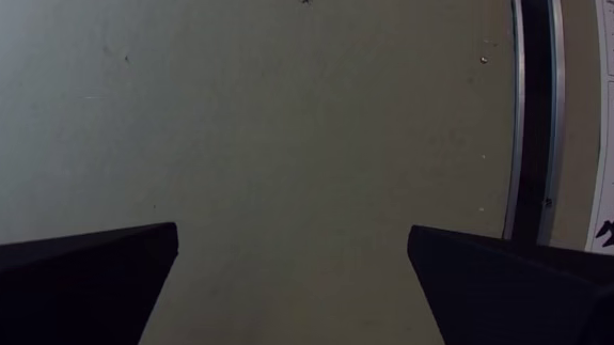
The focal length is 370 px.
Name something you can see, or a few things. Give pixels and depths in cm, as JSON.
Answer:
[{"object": "flat beige panel", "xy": [577, 58], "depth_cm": 52.3}]

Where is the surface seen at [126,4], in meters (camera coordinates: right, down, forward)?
(-0.303, -0.277, 0.516)

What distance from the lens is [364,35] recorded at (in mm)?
533

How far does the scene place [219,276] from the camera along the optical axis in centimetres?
57.0

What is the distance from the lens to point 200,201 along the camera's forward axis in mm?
555

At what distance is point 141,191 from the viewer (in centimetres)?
55.1

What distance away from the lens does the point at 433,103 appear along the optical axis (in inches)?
21.53

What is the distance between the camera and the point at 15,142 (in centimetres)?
53.4

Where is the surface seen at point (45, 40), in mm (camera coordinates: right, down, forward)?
(-480, -233, 515)

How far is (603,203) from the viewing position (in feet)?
1.826

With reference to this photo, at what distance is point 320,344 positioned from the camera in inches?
23.12

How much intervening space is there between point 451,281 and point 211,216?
510mm

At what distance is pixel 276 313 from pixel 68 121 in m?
0.482

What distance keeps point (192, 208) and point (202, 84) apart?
0.194 metres

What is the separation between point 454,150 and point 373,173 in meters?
0.140
